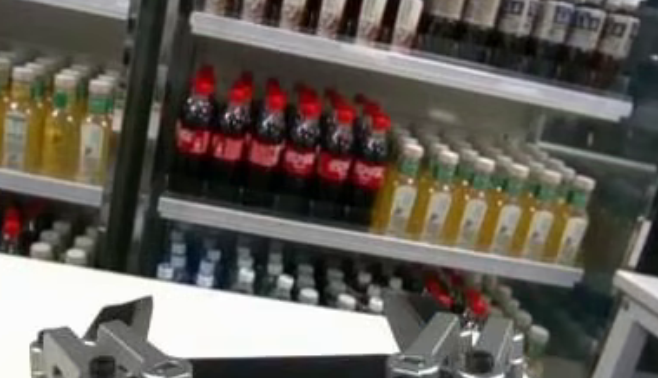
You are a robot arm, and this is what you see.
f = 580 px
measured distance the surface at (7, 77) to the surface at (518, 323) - 47.1 inches
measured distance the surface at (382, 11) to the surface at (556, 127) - 23.5 inches
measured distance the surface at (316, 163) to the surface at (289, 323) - 23.1 inches
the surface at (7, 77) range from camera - 41.0 inches
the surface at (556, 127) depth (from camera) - 57.7 inches
